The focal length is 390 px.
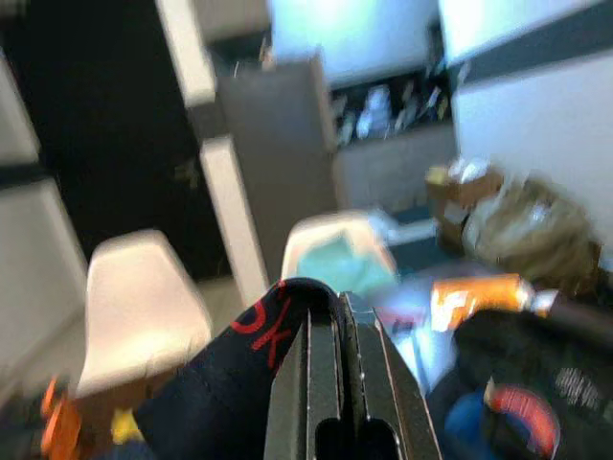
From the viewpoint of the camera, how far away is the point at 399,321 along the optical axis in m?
0.64

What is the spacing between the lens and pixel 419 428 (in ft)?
0.21

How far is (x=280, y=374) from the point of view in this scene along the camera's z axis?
75 millimetres

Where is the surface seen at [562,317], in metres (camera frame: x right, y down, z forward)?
(0.217, 0.074, 0.334)

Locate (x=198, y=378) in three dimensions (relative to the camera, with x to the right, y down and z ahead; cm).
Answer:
(-2.9, 3.9, 10.4)

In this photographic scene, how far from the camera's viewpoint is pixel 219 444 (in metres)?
0.10

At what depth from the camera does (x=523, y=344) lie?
0.33 metres

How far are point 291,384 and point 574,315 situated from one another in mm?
348

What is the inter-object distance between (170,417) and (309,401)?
5.9 centimetres

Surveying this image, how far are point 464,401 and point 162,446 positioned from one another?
0.27 meters

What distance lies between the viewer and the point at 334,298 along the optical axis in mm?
94

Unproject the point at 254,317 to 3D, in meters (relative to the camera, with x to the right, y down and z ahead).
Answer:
(-0.014, 0.023, 0.104)

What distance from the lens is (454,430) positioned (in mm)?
294

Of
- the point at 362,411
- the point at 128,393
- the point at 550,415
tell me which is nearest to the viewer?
the point at 362,411

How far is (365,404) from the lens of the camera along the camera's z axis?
6.6cm

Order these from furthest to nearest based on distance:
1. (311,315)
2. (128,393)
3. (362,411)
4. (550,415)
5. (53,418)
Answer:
(128,393) > (53,418) > (550,415) > (311,315) > (362,411)

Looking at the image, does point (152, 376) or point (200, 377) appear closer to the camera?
point (200, 377)

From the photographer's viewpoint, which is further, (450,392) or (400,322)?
(400,322)

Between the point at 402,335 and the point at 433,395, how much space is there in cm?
25.9

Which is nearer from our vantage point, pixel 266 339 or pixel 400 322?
pixel 266 339

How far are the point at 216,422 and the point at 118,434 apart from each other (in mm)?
516

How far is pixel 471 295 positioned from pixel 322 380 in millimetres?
647

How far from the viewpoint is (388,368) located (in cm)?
7.4
